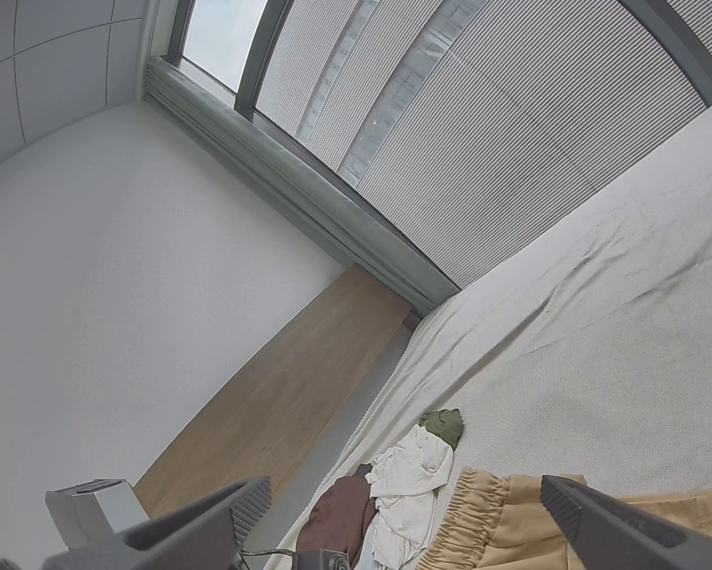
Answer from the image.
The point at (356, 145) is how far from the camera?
139.8cm
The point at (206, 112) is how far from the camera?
152.3cm
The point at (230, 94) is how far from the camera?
165.0cm
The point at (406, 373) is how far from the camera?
103.5cm
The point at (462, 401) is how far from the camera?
56.4cm
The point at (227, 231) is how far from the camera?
145.3cm
